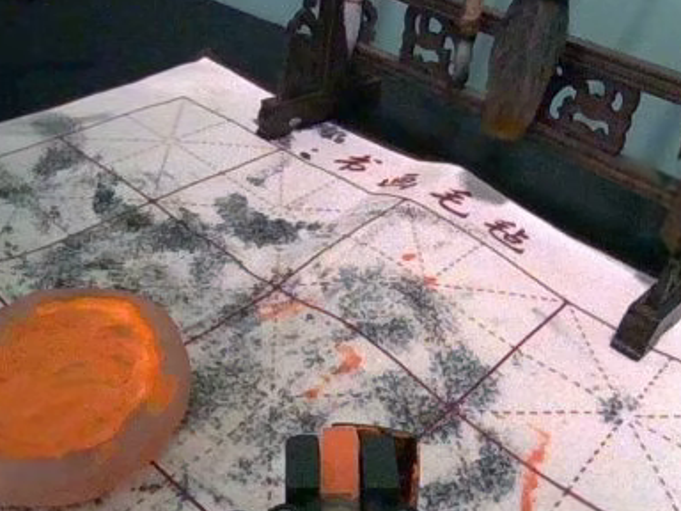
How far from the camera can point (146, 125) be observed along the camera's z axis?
1.477 ft

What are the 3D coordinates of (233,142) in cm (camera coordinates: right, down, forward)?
(-6.9, -7.2, 44.0)

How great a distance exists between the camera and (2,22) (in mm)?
573

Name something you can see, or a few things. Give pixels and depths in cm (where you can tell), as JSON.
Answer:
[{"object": "block", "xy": [341, 469], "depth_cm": 15.1}, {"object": "holder", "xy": [408, 465]}]

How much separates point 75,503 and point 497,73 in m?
0.254

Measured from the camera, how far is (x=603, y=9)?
43.7 cm

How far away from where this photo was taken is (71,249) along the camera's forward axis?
0.339 m

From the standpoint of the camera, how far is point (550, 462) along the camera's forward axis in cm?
26.3

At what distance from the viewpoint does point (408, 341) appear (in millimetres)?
302

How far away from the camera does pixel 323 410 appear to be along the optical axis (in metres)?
0.269

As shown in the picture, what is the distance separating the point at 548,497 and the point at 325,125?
0.293m

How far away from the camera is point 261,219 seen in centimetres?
37.4

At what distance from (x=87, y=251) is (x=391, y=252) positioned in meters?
0.150

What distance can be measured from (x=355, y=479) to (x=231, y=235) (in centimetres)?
22.5

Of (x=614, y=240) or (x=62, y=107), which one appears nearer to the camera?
(x=614, y=240)

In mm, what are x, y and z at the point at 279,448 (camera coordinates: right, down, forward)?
(-22, 70, 254)

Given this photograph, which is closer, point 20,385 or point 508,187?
point 20,385

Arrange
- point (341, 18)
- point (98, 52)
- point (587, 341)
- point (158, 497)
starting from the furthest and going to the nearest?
1. point (98, 52)
2. point (341, 18)
3. point (587, 341)
4. point (158, 497)
